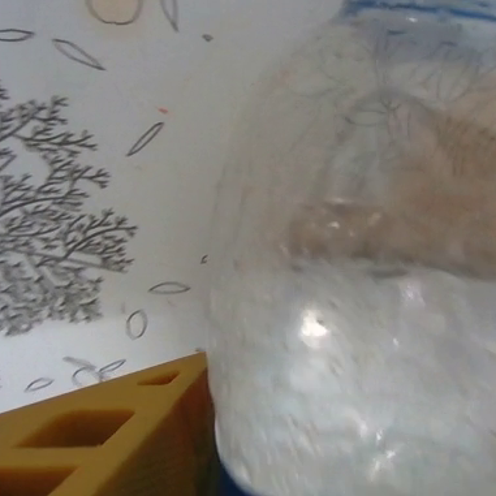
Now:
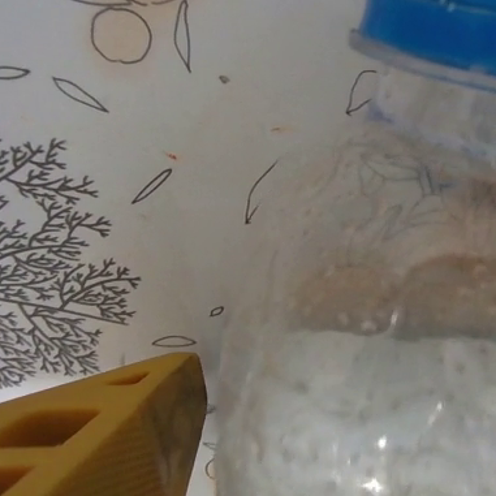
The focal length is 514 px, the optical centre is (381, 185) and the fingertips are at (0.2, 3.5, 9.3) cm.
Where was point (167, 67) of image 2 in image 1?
[156, 27]
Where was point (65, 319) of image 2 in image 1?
[69, 268]
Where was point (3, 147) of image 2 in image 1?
[10, 105]
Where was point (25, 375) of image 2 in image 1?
[33, 323]
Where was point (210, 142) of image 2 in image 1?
[197, 97]
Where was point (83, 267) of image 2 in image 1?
[85, 217]
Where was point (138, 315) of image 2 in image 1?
[136, 263]
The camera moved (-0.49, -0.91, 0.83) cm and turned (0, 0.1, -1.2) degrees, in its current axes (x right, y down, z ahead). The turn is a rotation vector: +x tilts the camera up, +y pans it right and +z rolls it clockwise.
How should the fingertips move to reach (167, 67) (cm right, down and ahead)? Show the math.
Match in image 1: (156, 27)
Lens distortion: small
With the camera's turn undone = (156, 27) rotated by (0, -0.1, 1.2) degrees = (158, 22)
Disparity in y = 22 - 67 = -45 px
Pixels from centre = 22 - 185 = -163 px
Depth = (focal length * move down - pixels from centre * move ahead) / disparity = (514 * (-0.91) - (-163) * 0.83) / (-45) = (-467.74 - (-135.29)) / (-45) = -332.45 / (-45) = 7.4 cm
Right of the camera = (x - centre x) * depth / focal length = (167 - 381) * 7.4 / 514 = -3.1 cm
Down from the camera = (y - centre y) * depth / focal length = (67 - 185) * 7.4 / 514 = -1.7 cm
Offset = (right, down, depth) - fingertips = (-3.1, -1.7, 7.4) - (0.2, 3.5, 9.3) = (-3.3, -5.2, -1.9) cm
Between the fingers? no
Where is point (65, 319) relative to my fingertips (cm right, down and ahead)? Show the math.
Match in image 1: (69, 268)
Lens distortion: small
With the camera's turn undone = (69, 268) rotated by (0, -0.1, 1.2) degrees = (66, 262)
Disparity in y = 262 - 319 = -57 px
Pixels from centre = 262 - 185 = 77 px
Depth = (focal length * move down - pixels from centre * move ahead) / disparity = (514 * (-0.91) - 77 * 0.83) / (-57) = (-467.74 - 63.91) / (-57) = -531.65 / (-57) = 9.3 cm
Right of the camera = (x - centre x) * depth / focal length = (65 - 381) * 9.3 / 514 = -5.7 cm
Down from the camera = (y - centre y) * depth / focal length = (319 - 185) * 9.3 / 514 = 2.4 cm
Offset = (right, down, depth) - fingertips = (-5.7, 2.4, 9.3) - (0.2, 3.5, 9.3) = (-5.9, -1.1, 0.0) cm
Between the fingers? no
